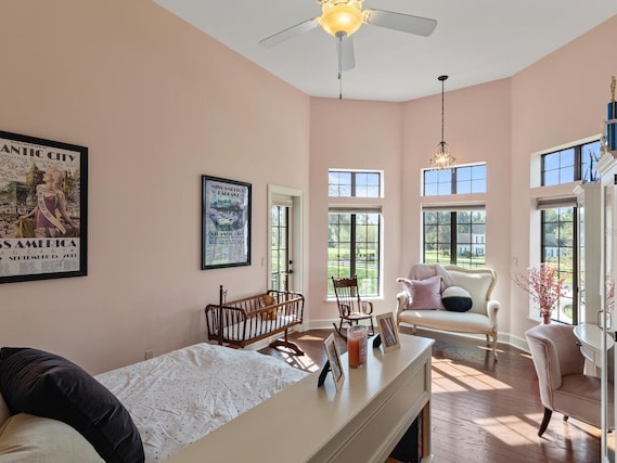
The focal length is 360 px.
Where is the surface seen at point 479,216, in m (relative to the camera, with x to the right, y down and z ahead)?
(2.53, -0.23, 5.42)

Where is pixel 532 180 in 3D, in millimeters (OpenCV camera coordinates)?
(2902, -660, 4747)

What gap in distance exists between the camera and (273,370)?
2.24 m

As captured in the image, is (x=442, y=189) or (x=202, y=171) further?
(x=442, y=189)

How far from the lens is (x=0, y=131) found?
90.6 inches

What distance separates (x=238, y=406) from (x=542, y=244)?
4.51m

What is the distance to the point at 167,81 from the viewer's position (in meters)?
3.44

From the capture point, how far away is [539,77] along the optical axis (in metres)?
4.56

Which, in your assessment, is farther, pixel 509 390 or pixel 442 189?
pixel 442 189

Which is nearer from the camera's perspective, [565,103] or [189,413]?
[189,413]

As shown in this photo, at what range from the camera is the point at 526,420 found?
298 cm

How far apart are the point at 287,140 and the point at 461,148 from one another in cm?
260

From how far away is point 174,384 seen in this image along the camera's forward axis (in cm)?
203

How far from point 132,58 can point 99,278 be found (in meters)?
1.91

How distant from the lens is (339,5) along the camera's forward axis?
207 cm

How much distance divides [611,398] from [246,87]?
14.4ft

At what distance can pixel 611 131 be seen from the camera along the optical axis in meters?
2.19

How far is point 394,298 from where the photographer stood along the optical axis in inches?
231

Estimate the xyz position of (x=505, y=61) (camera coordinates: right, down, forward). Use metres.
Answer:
(2.44, -2.11, 4.54)

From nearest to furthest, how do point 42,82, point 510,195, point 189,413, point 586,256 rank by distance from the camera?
point 189,413 < point 42,82 < point 586,256 < point 510,195

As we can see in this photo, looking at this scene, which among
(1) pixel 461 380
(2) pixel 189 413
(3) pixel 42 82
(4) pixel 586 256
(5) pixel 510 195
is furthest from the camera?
(5) pixel 510 195

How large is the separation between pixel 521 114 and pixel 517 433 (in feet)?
12.9

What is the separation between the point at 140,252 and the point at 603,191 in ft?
11.3
